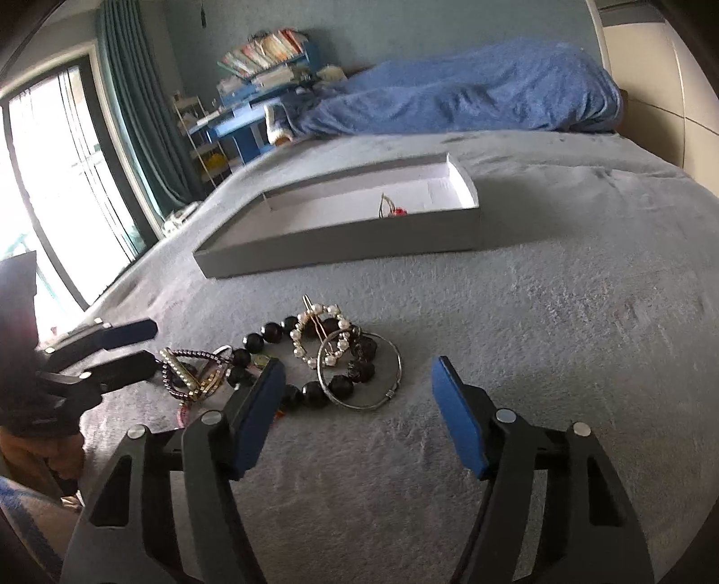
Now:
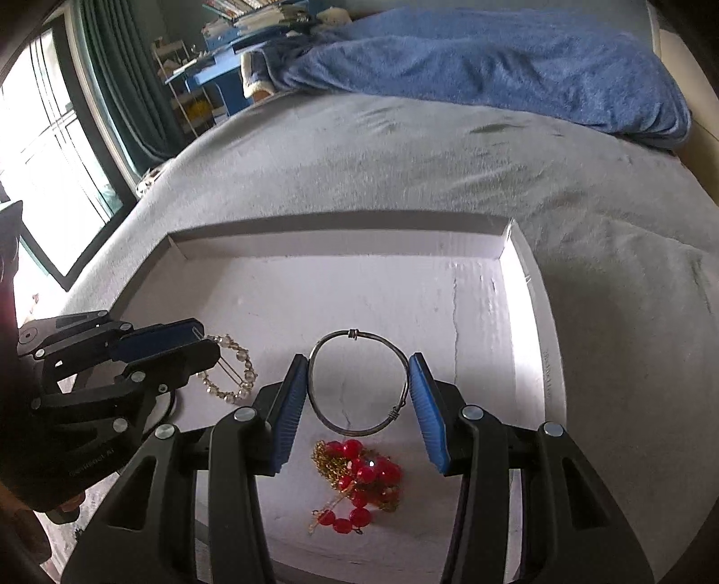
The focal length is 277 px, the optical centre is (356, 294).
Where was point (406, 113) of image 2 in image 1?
[397, 141]
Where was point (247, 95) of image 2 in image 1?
[271, 141]
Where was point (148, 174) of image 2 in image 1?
[173, 216]
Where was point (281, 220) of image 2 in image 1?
[340, 172]
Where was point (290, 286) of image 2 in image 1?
[347, 200]
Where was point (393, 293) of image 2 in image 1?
[399, 192]
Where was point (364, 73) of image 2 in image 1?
[363, 118]
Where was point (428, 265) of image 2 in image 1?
[414, 183]
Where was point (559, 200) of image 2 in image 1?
[490, 161]
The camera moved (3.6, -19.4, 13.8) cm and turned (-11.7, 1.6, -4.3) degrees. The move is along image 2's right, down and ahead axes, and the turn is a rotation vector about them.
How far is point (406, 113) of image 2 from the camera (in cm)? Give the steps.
Same point in image 1: (397, 141)
Lens distortion: too large to triangulate
Depth by eye: about 43.0 cm
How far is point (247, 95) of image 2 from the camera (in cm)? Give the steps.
Same point in image 1: (271, 141)
Lens distortion: too large to triangulate
Depth by eye: about 69.7 cm
